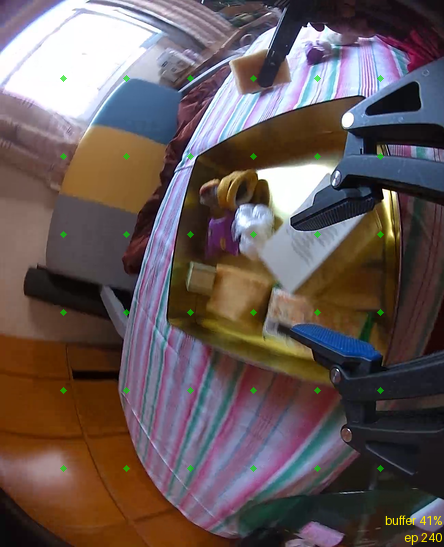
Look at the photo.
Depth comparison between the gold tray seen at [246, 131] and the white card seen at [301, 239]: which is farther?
gold tray
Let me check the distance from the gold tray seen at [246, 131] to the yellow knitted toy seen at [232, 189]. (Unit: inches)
3.5
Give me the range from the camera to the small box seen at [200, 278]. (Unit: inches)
9.8
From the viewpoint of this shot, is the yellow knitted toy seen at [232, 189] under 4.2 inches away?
No.
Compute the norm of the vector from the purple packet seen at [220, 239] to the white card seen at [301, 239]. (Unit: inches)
5.3
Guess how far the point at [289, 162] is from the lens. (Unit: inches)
9.7
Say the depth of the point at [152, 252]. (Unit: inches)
18.3
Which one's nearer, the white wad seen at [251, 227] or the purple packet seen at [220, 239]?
white wad
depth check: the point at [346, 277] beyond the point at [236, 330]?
No.
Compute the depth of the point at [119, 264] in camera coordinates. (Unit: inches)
35.6
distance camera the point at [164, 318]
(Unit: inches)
15.3
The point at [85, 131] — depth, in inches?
25.5
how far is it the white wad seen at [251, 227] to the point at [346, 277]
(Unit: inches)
4.4
